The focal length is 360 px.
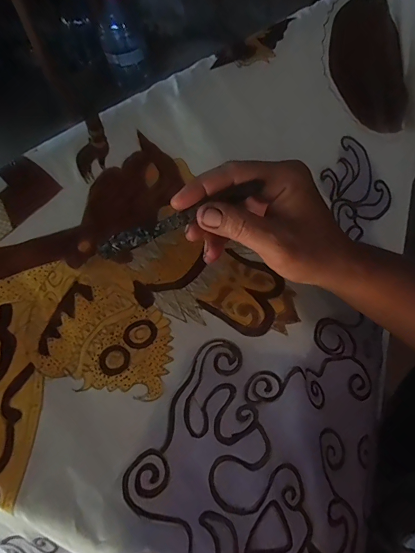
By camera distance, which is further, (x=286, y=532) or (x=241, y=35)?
(x=241, y=35)

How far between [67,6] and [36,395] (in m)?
2.337

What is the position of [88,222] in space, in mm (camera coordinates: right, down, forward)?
(-115, -52, 352)

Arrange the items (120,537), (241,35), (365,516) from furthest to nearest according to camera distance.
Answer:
(241,35), (365,516), (120,537)

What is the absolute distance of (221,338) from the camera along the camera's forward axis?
339mm

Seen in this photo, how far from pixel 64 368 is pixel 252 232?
0.194 metres

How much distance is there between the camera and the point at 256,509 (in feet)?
0.941

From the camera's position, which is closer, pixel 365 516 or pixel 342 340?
pixel 365 516

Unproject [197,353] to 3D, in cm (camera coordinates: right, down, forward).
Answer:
(-0.9, 7.0, 33.0)

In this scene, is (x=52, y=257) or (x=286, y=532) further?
(x=52, y=257)

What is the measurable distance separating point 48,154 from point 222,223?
0.700ft

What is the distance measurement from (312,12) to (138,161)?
0.360 m

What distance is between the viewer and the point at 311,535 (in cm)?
28.6

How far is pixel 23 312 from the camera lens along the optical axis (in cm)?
31.9

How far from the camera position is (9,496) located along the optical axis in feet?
0.893

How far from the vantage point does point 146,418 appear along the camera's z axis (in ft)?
0.993

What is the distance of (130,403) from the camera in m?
0.305

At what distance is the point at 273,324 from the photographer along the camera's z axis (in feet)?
1.152

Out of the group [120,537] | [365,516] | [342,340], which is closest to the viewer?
[120,537]

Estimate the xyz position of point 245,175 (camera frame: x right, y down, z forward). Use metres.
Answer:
(0.028, -0.075, 0.269)

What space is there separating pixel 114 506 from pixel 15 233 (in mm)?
246

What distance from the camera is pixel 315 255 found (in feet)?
0.880

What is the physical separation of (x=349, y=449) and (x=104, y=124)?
40.9cm
